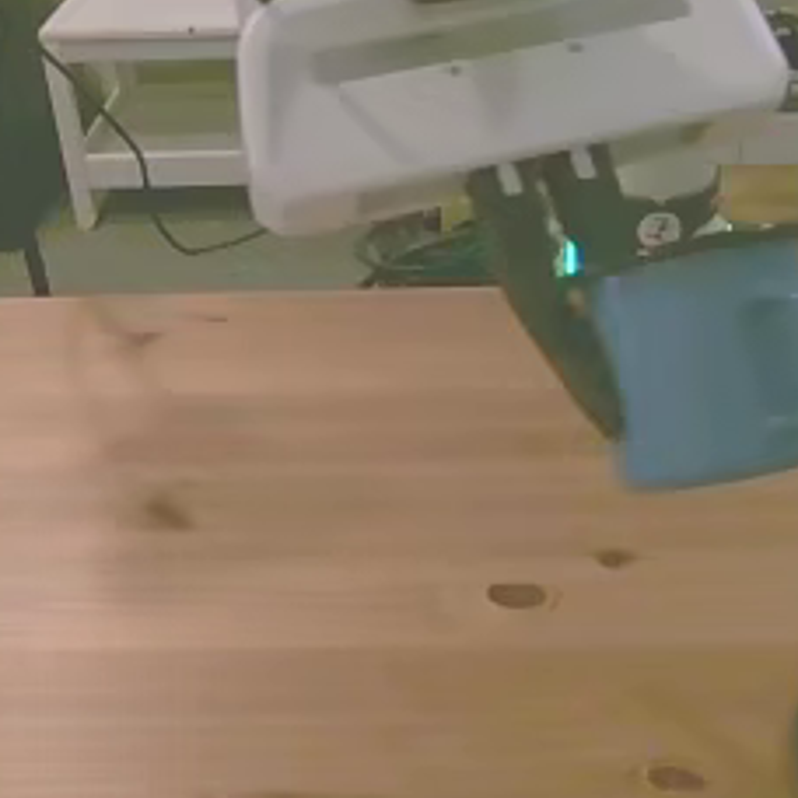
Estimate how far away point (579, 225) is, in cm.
48.3
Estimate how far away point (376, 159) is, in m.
0.475
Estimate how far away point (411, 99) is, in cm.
48.2
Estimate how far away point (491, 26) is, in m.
0.497
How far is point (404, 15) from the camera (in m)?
0.492
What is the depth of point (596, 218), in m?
0.484
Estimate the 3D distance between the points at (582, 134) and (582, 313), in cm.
6.8
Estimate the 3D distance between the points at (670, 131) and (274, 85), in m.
0.152
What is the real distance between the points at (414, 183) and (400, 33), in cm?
5.4
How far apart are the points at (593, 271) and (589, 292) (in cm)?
0.8
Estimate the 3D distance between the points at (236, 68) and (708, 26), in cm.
17.2
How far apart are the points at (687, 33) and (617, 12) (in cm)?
2.7
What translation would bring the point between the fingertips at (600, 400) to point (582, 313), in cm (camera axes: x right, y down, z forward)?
-0.6, -3.0, -0.3
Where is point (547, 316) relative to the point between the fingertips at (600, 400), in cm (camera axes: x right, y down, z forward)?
-1.9, -2.9, -0.5
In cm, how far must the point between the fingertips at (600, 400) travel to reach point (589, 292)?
3.8
